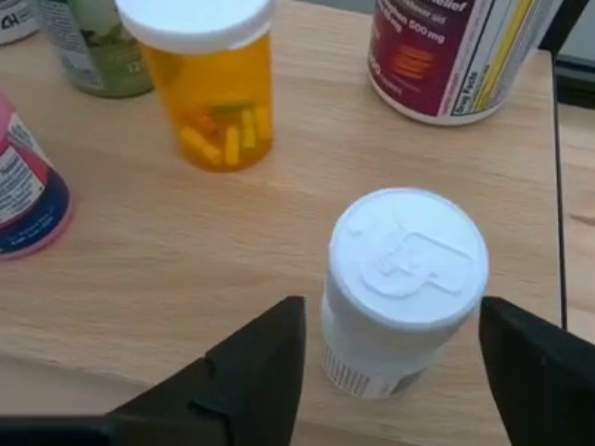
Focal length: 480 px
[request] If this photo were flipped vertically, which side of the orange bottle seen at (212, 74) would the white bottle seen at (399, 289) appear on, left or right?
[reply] right
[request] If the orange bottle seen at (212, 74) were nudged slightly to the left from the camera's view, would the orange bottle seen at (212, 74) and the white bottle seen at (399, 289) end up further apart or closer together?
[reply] further apart
